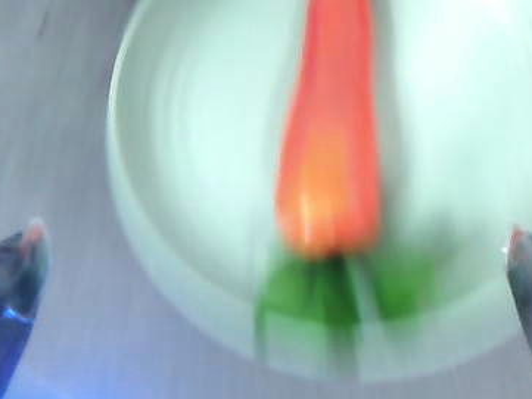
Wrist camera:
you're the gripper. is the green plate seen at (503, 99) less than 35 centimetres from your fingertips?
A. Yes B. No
A
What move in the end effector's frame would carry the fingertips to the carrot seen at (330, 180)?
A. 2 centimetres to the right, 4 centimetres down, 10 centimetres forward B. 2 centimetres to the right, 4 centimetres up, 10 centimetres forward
A
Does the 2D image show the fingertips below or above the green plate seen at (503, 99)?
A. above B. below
B
